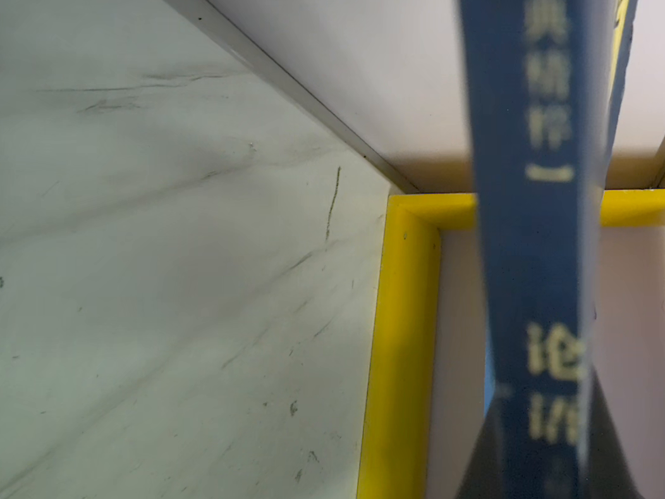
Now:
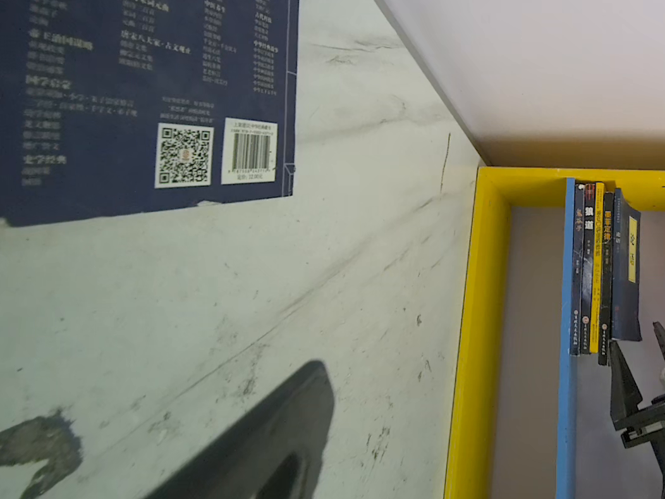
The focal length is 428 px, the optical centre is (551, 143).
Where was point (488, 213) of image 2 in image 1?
[407, 246]
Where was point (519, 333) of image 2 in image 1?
[452, 372]
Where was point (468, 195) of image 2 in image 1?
[374, 233]
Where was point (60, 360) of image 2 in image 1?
out of view
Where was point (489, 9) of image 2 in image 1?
[362, 20]
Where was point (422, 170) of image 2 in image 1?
[291, 221]
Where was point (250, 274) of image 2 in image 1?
out of view
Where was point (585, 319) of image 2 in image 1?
hidden
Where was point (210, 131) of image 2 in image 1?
out of view
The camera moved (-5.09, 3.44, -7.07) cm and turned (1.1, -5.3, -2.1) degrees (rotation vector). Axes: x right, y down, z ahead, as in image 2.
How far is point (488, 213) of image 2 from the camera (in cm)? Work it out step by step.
Same point in image 1: (407, 246)
Lens distortion: small, but non-square pixels can throw off triangulation
Depth by eye: about 65.2 cm
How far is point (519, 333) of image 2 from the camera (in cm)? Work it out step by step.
Same point in image 1: (452, 372)
Lens distortion: small, but non-square pixels can throw off triangulation
Depth by eye: about 75.5 cm
